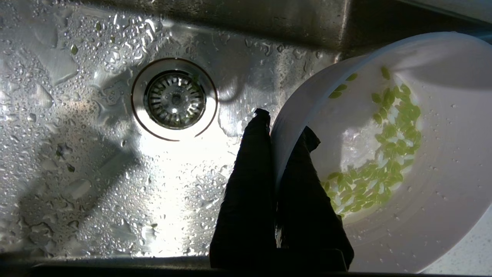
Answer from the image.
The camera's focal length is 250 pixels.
- Please check if the drain strainer near (173, 92)'s width goes beyond 10 inches. Answer yes or no.
- No.
- Estimate the camera's range to the drain strainer near (173, 92). In inches, please.
- Around 13.8 inches.
